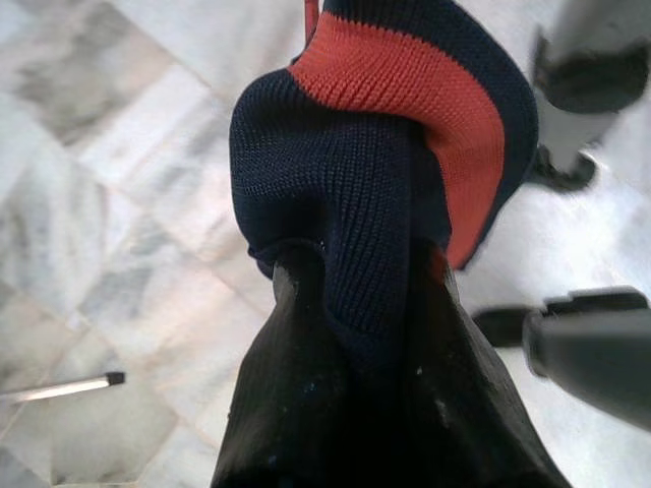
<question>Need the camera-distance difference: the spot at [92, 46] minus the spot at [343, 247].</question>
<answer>80.9 centimeters.</answer>
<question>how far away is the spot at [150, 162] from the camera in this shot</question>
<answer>82.3 centimeters.</answer>
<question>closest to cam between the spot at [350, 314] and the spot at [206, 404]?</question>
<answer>The spot at [350, 314].</answer>
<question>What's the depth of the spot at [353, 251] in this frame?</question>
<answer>6.3 centimeters.</answer>
